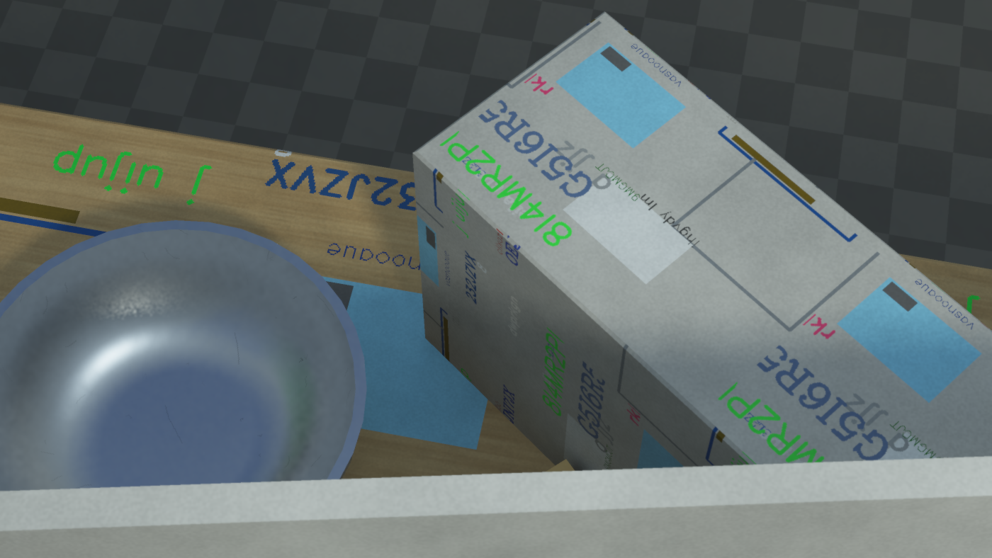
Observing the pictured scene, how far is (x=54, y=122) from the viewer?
21.42 inches

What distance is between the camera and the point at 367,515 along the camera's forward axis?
11.57 inches

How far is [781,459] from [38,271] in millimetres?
219

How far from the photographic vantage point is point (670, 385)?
389mm

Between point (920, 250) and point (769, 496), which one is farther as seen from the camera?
point (920, 250)

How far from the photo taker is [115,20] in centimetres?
161.3

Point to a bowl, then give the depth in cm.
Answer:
(176, 365), 49.6 cm

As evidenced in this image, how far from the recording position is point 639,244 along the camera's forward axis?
0.408 m

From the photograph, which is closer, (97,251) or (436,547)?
(436,547)

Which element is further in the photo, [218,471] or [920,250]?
[920,250]

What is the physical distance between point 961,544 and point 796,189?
0.406 feet

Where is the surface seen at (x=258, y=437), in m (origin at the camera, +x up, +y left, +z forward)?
(-0.044, 0.067, 0.484)

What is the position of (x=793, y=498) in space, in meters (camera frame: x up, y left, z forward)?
(-0.038, -0.051, 0.296)

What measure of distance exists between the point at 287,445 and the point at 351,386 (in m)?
0.029

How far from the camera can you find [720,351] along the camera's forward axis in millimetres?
394

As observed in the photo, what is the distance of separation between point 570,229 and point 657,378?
44mm

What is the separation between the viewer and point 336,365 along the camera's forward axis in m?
0.479

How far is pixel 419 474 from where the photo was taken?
0.483 meters
